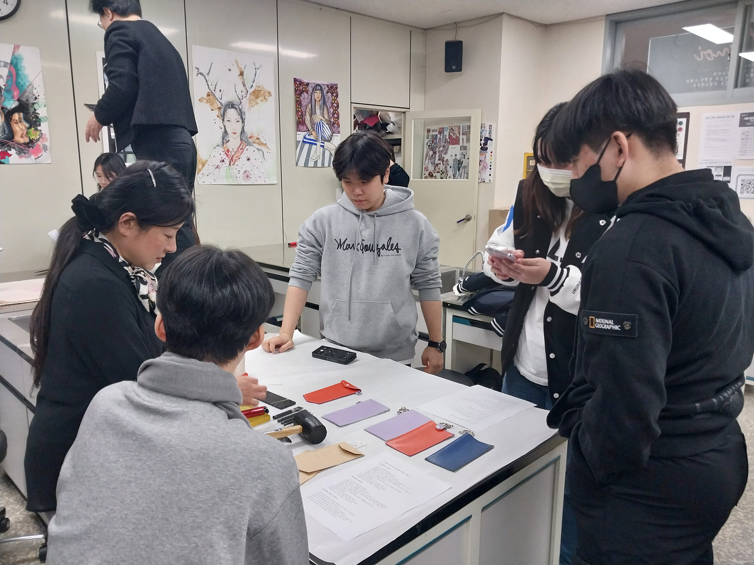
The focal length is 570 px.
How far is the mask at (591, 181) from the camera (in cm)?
110.0
